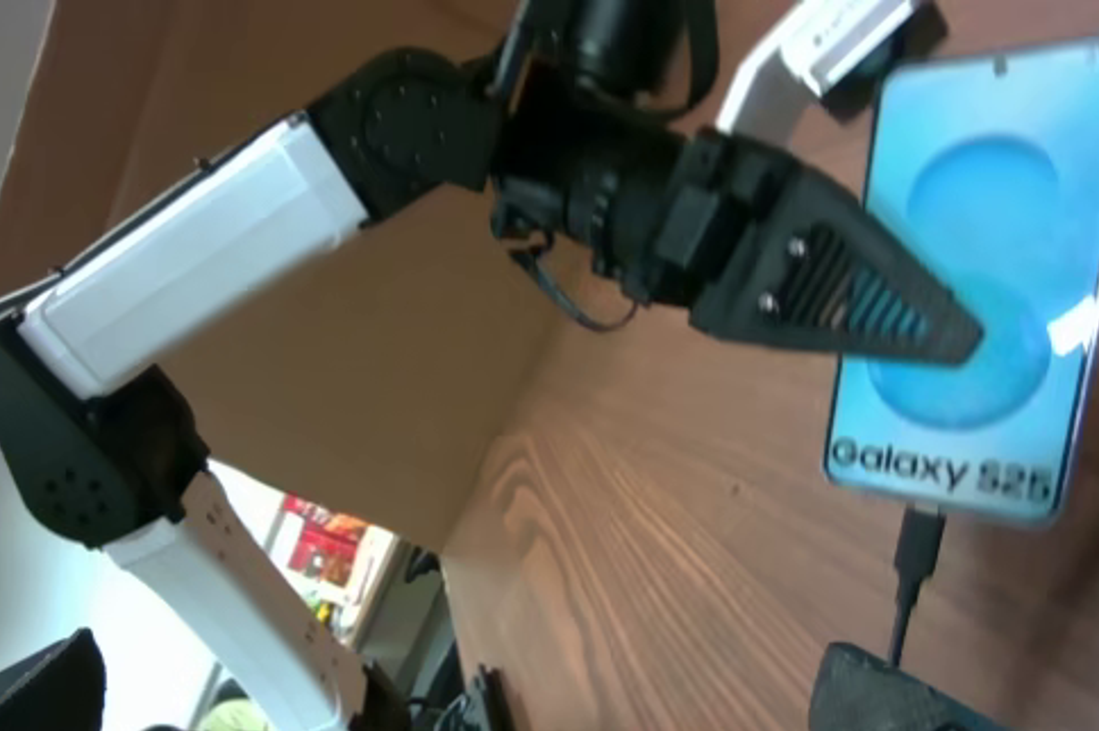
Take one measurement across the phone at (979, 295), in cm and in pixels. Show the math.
Real size ≈ 14.2 cm
Edges: (944, 507), (1020, 50)
Size in the image = √((1020 - 944)² + (507 - 50)²) = 463 px
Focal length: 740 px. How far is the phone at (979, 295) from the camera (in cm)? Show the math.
Distance = focal length × real size / size in the image = 740 × 14.2 / 463 = 22.7 cm
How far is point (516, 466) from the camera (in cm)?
88.6
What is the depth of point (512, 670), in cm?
65.4
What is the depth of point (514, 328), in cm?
102.3
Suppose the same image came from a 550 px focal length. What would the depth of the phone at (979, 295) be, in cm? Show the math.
Distance = focal length × real size / size in the image = 550 × 14.2 / 463 = 16.9 cm
